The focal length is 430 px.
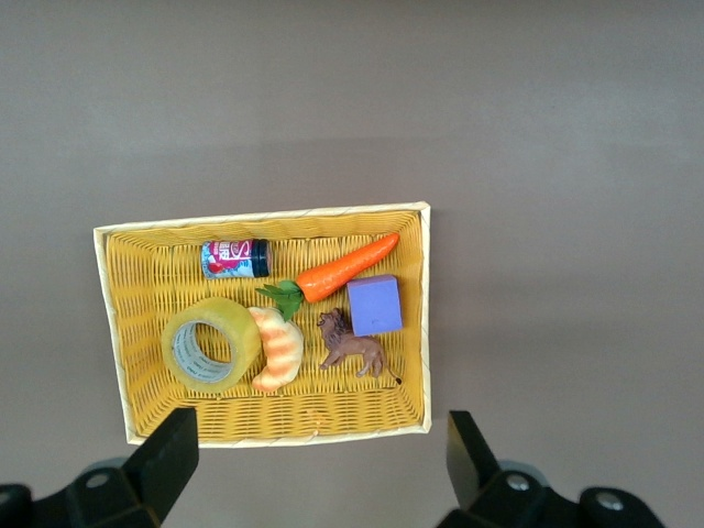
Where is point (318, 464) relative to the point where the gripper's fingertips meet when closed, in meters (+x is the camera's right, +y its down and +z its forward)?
(-0.041, 0.224, 0.440)

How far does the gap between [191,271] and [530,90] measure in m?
0.491

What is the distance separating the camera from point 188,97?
0.520 meters

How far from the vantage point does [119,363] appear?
51.1 cm

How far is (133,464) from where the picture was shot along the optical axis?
0.114m

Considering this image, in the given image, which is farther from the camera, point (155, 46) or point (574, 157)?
point (574, 157)

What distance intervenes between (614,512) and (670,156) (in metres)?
0.612

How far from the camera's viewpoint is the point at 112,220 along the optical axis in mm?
543

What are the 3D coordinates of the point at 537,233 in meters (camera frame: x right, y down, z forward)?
(0.241, -0.042, 0.561)

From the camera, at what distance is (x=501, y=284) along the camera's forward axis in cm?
57.0

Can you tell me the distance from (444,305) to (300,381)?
0.220 m

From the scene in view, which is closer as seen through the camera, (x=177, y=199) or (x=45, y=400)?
(x=177, y=199)

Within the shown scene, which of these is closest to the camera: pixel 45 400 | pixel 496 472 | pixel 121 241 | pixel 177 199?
pixel 496 472

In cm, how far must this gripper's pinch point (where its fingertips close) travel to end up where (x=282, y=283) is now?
38.9

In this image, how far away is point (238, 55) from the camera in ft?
1.688

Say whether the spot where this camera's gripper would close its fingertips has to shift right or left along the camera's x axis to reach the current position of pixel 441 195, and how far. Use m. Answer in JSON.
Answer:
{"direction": "right", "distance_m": 0.123}

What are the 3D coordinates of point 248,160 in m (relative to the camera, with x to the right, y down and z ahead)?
(-0.134, -0.133, 0.535)

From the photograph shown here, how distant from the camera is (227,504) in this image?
24.07 inches

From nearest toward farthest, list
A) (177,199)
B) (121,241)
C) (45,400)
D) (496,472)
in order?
1. (496,472)
2. (121,241)
3. (177,199)
4. (45,400)

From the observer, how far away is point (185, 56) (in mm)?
513

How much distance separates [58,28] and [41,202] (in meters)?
0.211

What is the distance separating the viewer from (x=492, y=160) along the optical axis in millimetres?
544

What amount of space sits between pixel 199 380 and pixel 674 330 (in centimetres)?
64.1

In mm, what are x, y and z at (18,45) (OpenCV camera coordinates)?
(-402, -262, 505)

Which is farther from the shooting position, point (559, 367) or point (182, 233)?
point (559, 367)

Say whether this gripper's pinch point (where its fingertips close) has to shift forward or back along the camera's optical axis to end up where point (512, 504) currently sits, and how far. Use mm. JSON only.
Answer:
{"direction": "back", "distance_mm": 67}

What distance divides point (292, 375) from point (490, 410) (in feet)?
0.927
